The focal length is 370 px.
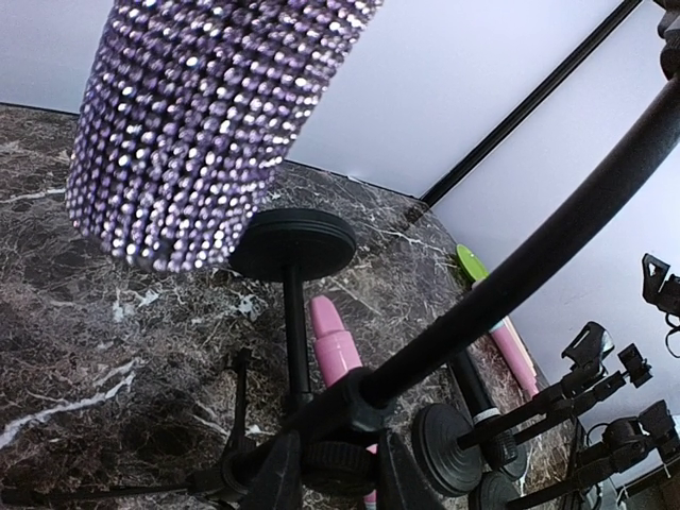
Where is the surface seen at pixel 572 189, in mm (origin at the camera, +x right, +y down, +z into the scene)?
(608, -169, 772)

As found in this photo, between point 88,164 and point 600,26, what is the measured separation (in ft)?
3.765

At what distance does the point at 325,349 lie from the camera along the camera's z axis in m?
0.267

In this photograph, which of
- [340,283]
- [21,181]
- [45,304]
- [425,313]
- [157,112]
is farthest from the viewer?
[425,313]

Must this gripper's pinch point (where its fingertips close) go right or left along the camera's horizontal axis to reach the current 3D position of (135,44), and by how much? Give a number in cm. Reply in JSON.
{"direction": "left", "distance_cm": 4.1}

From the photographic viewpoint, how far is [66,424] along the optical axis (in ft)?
0.504

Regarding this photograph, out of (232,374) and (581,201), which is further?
(232,374)

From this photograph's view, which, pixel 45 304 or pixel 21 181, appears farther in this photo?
pixel 21 181

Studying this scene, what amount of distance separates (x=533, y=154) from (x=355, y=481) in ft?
3.195

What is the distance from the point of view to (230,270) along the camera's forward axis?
32.8 centimetres

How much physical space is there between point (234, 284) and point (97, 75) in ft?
0.881

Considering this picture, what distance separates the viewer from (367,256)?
0.524 metres

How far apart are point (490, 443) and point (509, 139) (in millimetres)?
804

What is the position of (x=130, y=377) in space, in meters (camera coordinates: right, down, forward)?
(-0.129, 0.078, 0.202)

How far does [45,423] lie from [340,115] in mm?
564

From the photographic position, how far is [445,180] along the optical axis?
0.964 m

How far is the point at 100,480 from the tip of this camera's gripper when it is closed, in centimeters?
15.7

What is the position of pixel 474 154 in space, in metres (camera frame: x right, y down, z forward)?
(0.388, -0.277, 0.911)

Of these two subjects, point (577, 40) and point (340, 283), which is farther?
point (577, 40)

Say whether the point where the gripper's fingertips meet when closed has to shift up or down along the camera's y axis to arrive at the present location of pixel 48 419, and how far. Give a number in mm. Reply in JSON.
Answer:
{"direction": "down", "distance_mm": 37}

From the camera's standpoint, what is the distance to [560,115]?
2.567 ft

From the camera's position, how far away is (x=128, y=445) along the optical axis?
172 millimetres

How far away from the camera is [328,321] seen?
28.0 centimetres

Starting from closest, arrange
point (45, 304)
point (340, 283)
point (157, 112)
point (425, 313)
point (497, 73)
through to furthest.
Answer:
point (157, 112)
point (45, 304)
point (340, 283)
point (425, 313)
point (497, 73)

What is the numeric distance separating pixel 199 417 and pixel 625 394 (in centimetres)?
97.4

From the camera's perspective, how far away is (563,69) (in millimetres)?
743

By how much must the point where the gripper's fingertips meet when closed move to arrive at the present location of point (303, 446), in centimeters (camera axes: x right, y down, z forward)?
(-1.1, 0.1, 0.4)
